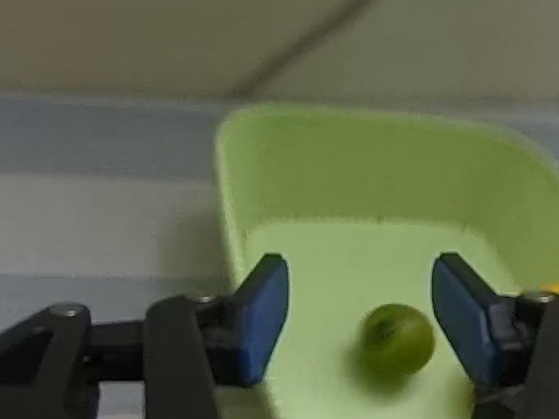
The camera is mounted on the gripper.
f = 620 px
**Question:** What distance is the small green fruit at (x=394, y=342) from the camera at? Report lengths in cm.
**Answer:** ~22.5 cm

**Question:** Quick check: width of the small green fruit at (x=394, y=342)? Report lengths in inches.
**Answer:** ~1.1 in

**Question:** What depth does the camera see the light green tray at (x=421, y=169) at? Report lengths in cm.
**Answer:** ~31.0 cm

